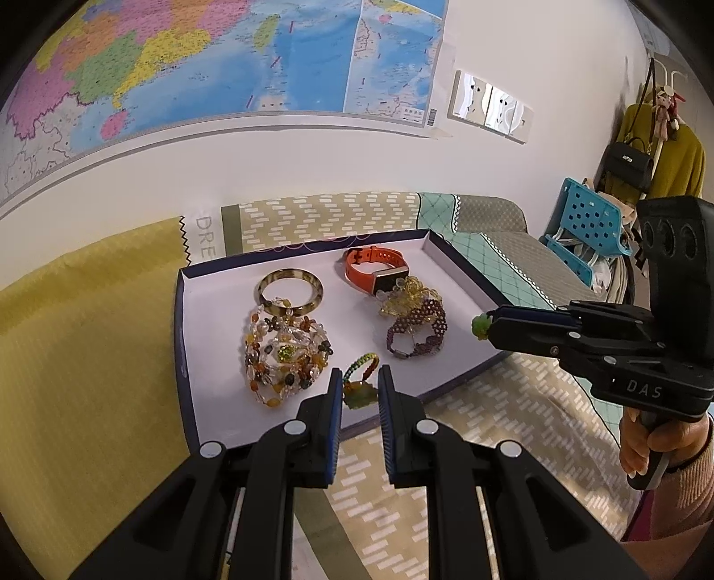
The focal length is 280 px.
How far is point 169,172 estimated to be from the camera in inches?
9.01

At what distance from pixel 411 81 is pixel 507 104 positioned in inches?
9.13

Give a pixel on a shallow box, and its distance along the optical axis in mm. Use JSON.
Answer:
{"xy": [181, 339], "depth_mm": 175}

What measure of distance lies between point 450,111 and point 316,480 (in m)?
0.476

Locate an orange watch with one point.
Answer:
(375, 268)

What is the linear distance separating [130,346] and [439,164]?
1.612ft

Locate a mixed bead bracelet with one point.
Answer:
(285, 352)

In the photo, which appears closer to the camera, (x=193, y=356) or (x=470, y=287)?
(x=193, y=356)

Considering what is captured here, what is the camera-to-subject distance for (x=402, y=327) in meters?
0.236

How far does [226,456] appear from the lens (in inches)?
2.57

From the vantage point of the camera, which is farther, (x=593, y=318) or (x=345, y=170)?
(x=345, y=170)

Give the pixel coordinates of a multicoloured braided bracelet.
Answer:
(362, 363)

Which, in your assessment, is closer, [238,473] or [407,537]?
[238,473]

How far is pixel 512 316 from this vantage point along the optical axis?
0.459 ft

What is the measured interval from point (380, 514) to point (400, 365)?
0.388ft

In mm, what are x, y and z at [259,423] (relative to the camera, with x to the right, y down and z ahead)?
(-66, 77, 163)

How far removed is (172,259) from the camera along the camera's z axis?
27.0 cm

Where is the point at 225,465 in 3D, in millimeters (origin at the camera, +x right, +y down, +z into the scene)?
(-39, 46, 63)

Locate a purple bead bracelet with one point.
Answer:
(417, 330)

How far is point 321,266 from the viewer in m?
0.288

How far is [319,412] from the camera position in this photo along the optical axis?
0.092 meters

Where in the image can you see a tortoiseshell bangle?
(289, 290)

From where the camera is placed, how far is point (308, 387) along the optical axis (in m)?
0.187
